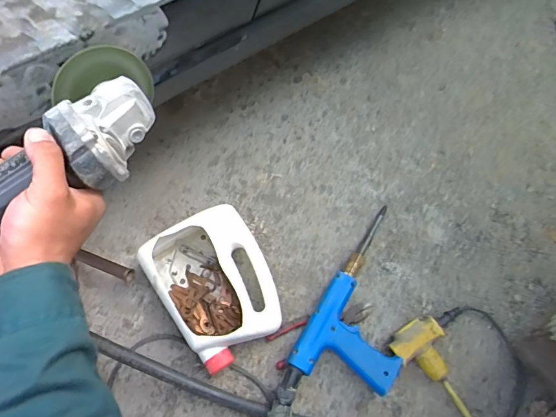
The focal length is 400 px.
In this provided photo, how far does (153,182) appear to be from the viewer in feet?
2.614

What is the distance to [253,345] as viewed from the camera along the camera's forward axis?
26.15 inches

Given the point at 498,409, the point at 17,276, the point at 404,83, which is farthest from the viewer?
the point at 404,83

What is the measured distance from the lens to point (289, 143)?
2.682ft

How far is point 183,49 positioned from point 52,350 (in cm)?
35.0

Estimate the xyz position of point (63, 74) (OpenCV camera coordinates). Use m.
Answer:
(-0.195, -0.122, 0.371)

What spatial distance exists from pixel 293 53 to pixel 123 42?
56.1 centimetres

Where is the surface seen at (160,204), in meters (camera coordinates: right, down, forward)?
(-0.227, -0.007, 0.778)

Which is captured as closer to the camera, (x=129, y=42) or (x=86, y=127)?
(x=86, y=127)

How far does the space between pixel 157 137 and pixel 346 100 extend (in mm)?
402

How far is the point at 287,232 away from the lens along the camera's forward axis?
0.741 m

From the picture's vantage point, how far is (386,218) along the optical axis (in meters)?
0.743

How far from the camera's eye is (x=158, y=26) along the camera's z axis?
16.40 inches

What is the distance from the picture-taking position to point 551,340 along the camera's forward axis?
1.621 feet

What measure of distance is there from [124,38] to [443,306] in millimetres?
611

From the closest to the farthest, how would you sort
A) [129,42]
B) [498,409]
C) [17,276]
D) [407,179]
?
[17,276] < [129,42] < [498,409] < [407,179]

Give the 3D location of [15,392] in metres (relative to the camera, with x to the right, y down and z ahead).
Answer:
(-0.184, 0.129, 0.280)

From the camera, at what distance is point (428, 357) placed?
2.053 ft

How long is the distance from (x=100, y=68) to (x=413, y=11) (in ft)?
2.651

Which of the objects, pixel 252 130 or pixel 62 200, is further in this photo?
pixel 252 130

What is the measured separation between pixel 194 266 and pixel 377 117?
473 millimetres

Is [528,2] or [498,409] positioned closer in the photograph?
[498,409]

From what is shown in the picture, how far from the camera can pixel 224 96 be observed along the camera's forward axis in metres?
0.875
